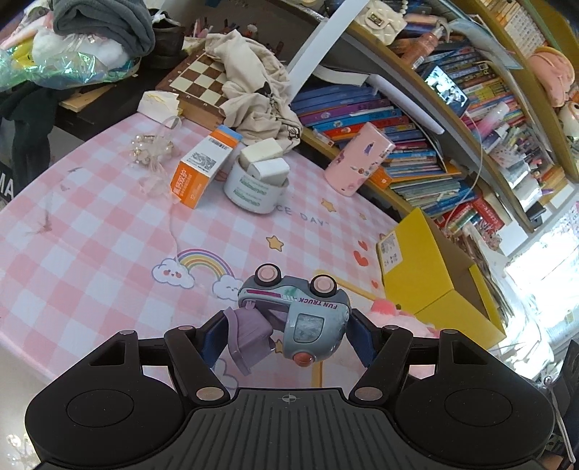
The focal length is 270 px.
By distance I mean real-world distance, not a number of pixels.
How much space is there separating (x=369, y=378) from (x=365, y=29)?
0.633 meters

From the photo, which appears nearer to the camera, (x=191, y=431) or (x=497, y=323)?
(x=191, y=431)

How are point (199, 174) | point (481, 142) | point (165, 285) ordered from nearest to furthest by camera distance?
point (165, 285) < point (199, 174) < point (481, 142)

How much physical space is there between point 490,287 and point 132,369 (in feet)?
2.901

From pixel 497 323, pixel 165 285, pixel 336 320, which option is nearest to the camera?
pixel 336 320

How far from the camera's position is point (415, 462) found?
0.036 m

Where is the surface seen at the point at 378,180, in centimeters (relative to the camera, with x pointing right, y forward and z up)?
(23.3, 67.7, 18.3)

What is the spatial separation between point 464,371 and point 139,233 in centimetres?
28.0

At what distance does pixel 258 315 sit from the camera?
126mm

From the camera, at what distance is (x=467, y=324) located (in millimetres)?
348

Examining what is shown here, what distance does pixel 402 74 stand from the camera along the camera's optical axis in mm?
531

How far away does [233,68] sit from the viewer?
391 mm

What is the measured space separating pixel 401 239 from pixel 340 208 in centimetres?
14.6

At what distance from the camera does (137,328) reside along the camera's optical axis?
0.621ft

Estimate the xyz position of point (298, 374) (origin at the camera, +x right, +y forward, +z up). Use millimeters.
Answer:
(8, 251, -124)

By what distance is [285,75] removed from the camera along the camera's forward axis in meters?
0.482

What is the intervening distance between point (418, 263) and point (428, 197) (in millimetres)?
461

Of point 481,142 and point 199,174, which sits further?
point 481,142

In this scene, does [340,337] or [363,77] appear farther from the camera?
[363,77]

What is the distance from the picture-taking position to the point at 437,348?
3.31 inches

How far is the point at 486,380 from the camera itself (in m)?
0.055

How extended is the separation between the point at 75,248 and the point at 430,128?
0.720 m

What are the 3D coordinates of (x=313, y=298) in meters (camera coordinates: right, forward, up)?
(0.011, 0.127, -0.023)
